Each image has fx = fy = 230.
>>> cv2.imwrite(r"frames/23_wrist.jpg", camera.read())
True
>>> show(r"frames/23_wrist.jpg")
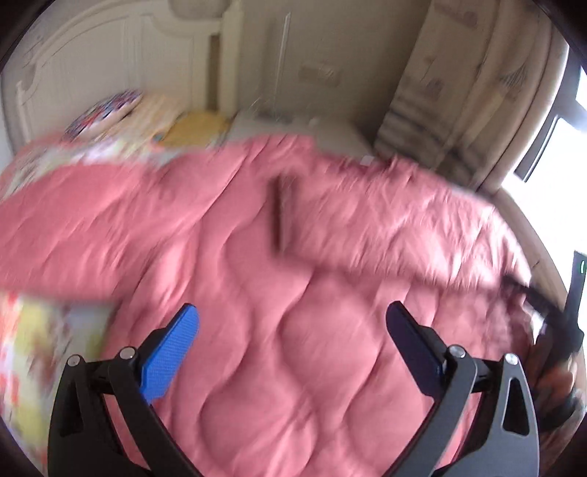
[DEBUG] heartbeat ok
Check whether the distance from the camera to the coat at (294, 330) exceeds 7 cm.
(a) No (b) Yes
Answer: b
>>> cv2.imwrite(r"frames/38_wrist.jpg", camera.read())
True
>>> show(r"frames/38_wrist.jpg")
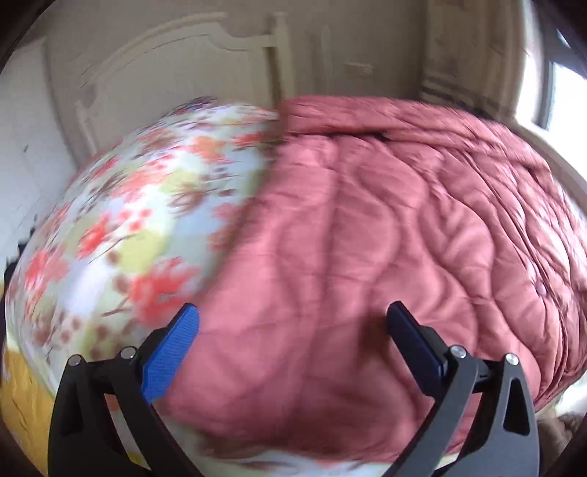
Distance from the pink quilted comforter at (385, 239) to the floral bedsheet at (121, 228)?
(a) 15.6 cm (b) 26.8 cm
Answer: b
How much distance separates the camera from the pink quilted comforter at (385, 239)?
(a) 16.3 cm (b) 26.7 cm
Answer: a
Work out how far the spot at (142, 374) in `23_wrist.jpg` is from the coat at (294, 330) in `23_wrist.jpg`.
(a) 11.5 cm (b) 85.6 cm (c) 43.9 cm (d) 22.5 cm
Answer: a
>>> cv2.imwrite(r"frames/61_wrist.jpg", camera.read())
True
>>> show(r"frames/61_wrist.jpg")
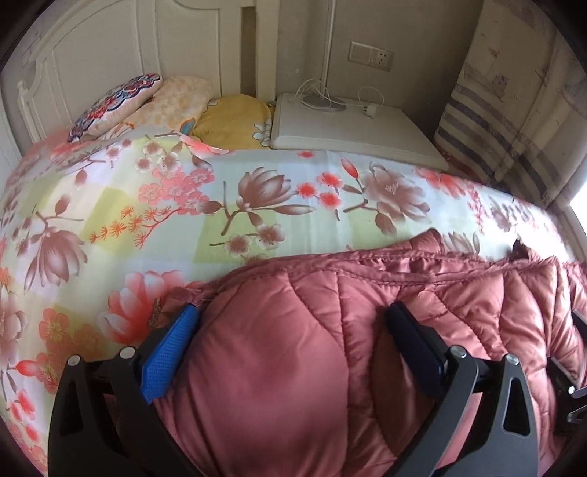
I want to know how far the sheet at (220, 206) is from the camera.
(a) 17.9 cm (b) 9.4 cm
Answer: a
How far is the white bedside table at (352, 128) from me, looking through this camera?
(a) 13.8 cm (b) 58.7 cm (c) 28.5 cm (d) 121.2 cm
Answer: b
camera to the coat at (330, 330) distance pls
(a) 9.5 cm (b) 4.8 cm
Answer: a
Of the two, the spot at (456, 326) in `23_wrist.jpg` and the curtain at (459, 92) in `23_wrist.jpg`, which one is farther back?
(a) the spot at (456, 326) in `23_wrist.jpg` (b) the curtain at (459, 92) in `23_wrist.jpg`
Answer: b
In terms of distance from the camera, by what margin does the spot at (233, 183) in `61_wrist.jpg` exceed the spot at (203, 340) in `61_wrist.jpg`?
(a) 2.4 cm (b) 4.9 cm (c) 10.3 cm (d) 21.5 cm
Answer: c
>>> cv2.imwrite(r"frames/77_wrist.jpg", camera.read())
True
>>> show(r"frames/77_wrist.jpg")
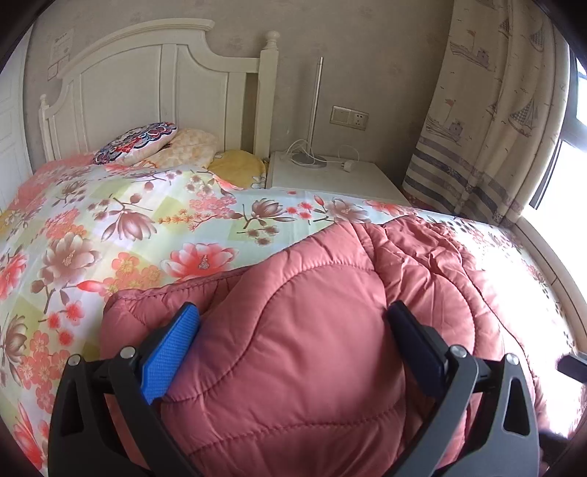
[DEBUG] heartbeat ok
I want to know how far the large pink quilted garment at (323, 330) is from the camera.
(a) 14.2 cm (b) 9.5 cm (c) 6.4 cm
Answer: b
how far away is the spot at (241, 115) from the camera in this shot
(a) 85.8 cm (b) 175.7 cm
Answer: a
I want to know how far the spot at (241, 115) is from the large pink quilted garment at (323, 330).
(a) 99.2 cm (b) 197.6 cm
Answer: a
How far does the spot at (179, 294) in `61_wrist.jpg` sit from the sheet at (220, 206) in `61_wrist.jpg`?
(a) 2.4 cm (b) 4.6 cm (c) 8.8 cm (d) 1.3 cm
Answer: c
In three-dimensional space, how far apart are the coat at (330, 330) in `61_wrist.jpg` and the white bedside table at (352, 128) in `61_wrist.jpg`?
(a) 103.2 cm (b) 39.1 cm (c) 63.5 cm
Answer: c
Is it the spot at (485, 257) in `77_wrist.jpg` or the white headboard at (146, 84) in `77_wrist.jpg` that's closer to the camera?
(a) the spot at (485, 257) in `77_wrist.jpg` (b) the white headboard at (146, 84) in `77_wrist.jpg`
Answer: a
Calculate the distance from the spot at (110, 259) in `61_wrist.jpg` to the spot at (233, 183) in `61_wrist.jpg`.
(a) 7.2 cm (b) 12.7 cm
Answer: b
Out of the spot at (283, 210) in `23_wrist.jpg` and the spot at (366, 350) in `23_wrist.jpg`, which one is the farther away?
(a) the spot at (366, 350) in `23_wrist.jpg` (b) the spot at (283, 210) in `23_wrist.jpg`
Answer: b
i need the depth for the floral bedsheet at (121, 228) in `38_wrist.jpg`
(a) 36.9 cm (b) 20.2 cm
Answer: b
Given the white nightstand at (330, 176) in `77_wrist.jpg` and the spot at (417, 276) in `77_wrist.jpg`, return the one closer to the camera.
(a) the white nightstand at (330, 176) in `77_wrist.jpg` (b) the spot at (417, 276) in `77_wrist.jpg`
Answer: b
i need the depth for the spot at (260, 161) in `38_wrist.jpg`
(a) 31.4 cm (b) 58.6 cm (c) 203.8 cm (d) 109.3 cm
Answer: a
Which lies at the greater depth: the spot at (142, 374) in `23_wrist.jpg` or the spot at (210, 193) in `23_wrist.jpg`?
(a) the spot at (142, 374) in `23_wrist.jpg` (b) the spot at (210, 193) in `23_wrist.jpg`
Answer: b
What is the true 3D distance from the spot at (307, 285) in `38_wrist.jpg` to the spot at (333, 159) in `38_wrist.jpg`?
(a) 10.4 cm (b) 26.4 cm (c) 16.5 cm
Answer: c
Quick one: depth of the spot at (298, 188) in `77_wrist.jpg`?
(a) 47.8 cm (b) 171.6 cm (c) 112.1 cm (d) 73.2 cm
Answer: d
